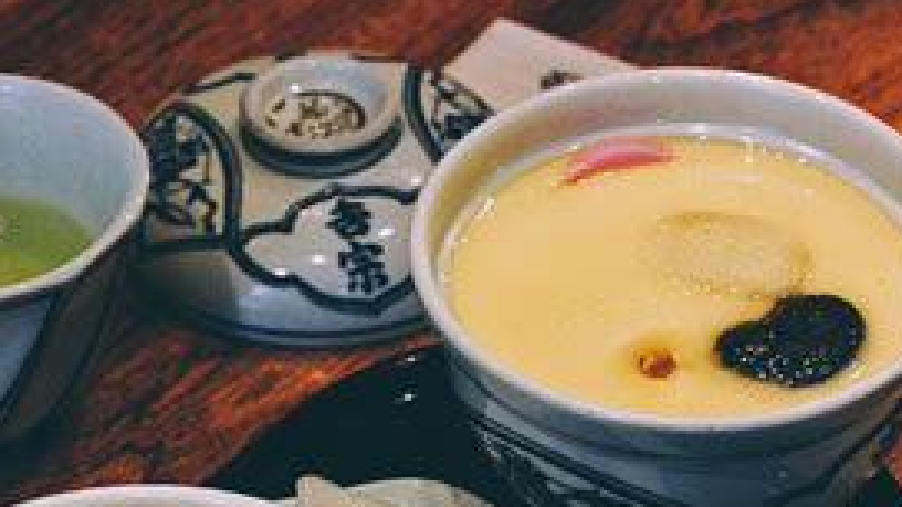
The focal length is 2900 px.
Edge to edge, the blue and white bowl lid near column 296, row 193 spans four inches.
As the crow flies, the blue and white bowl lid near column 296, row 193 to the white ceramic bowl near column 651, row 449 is seven inches.
